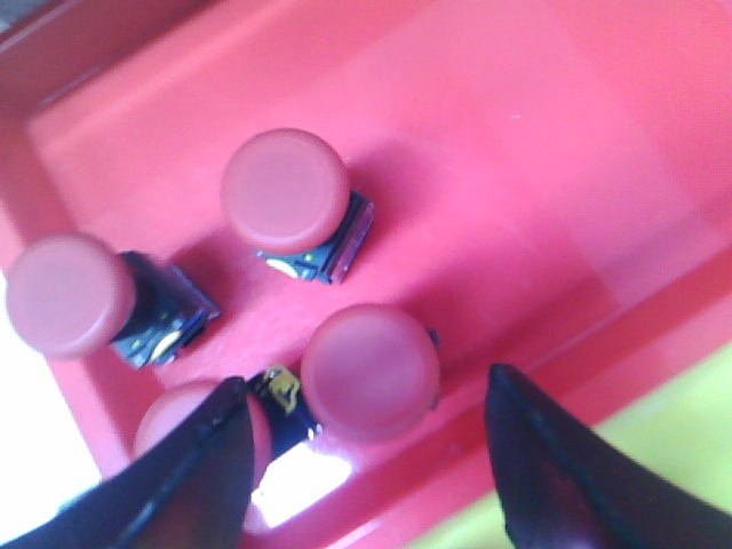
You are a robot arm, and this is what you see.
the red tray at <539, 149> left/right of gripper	right
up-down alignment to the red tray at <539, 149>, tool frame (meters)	0.032 up
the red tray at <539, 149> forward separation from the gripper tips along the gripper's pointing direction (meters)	0.140
